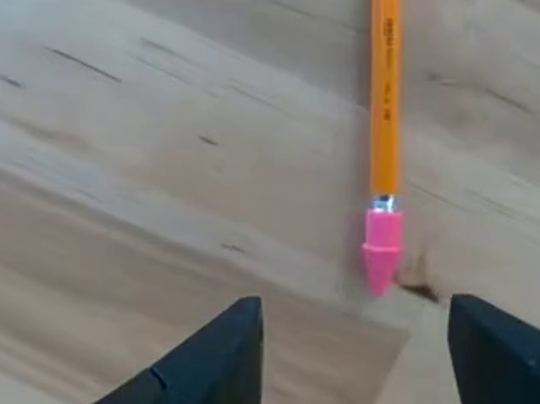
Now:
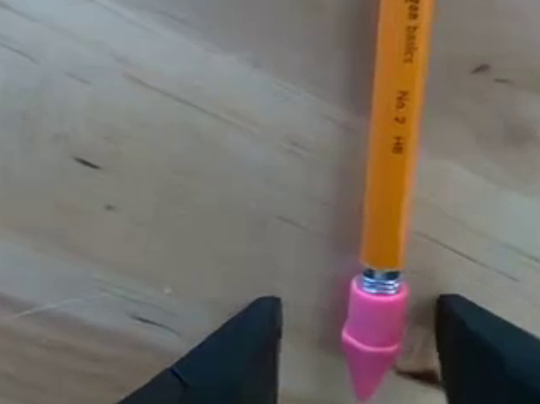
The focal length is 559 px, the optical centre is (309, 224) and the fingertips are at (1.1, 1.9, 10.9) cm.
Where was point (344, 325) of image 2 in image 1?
[363, 241]
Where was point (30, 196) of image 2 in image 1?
[174, 164]
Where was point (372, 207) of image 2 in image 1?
[375, 155]
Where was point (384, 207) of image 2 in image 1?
[382, 153]
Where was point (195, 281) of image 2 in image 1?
[268, 219]
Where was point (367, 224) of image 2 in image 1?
[373, 167]
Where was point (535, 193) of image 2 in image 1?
[479, 154]
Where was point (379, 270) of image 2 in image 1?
[382, 194]
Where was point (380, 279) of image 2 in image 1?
[383, 201]
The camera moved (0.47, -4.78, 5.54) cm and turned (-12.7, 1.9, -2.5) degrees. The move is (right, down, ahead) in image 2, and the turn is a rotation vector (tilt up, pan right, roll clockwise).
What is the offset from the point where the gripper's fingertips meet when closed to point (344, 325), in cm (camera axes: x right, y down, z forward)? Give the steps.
In image 1: (363, 241)
Lens distortion: small
Without the rotation = (363, 241) rotated by (12.7, -1.9, 2.5) degrees = (347, 118)
Parallax in y = 118 - 325 = -207 px
Pixels from centre = 118 - 224 = -106 px
Depth = (focal length * move down - pixels from centre * move ahead) / parallax = (559 * (-4.78) - (-106) * 5.54) / (-207) = (-2672.02 - (-587.24)) / (-207) = -2084.78 / (-207) = 10.1 cm
Right of the camera = (x - centre x) * depth / focal length = (344 - 309) * 10.1 / 559 = 0.6 cm
Down from the camera = (y - centre y) * depth / focal length = (325 - 224) * 10.1 / 559 = 1.8 cm
From the fingertips = (right, down, depth) - fingertips = (0.6, 1.8, 10.1) - (1.1, 1.9, 10.9) = (-0.5, -0.1, -0.8) cm
Would closing now pinch that exact spot? yes
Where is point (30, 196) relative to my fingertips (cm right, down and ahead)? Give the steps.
In image 1: (174, 164)
Lens distortion: small
Without the rotation = (174, 164) rotated by (12.7, -1.9, 2.5) degrees = (152, 26)
Parallax in y = 26 - 196 = -170 px
Pixels from centre = 26 - 224 = -198 px
Depth = (focal length * move down - pixels from centre * move ahead) / parallax = (559 * (-4.78) - (-198) * 5.54) / (-170) = (-2672.02 - (-1096.92)) / (-170) = -1575.1 / (-170) = 9.3 cm
Right of the camera = (x - centre x) * depth / focal length = (30 - 309) * 9.3 / 559 = -4.6 cm
Down from the camera = (y - centre y) * depth / focal length = (196 - 224) * 9.3 / 559 = -0.5 cm
From the fingertips = (right, down, depth) - fingertips = (-4.6, -0.5, 9.3) - (1.1, 1.9, 10.9) = (-5.7, -2.4, -1.6) cm
Would closing now pinch that exact spot? no
